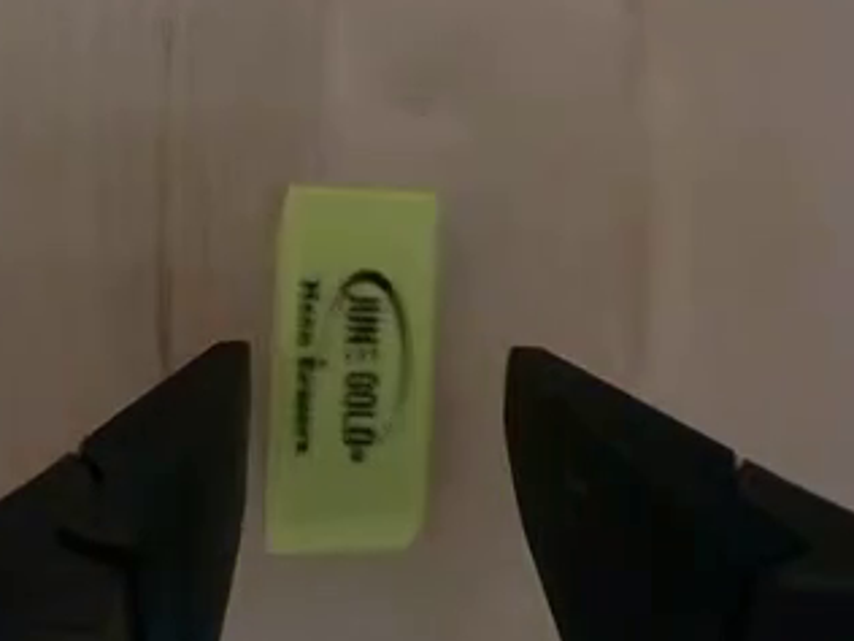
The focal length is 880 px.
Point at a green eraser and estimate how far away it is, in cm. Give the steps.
Location: (355, 266)
Opposite edges: (346, 550), (358, 190)
Apparent size = sqrt((358 - 346)^2 + (550 - 190)^2) = 360 px
True size ≈ 5.0 cm
Distance from the camera = focal length * true size / apparent size = 880 * 5.0 / 360 = 12.2 cm
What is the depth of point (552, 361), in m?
0.099
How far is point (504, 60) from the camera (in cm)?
13.1
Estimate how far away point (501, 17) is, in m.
0.131
